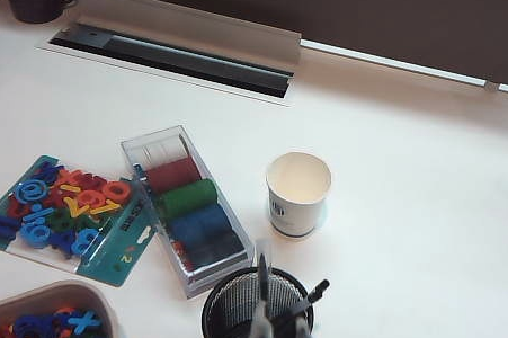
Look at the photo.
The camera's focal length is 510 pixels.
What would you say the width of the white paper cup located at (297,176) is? 5.9 centimetres
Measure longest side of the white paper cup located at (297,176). 9.6 centimetres
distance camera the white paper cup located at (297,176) 56.3 centimetres
